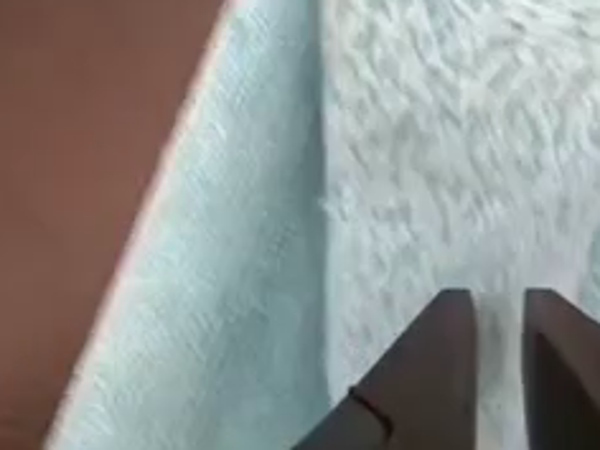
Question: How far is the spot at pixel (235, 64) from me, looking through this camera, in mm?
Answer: 137 mm

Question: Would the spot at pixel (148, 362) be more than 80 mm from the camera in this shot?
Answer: Yes

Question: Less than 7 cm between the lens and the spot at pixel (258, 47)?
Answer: No

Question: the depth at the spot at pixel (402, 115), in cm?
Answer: 13.5 cm

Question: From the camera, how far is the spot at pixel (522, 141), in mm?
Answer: 136 mm

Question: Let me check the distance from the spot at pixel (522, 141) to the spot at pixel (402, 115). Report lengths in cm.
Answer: 2.1 cm

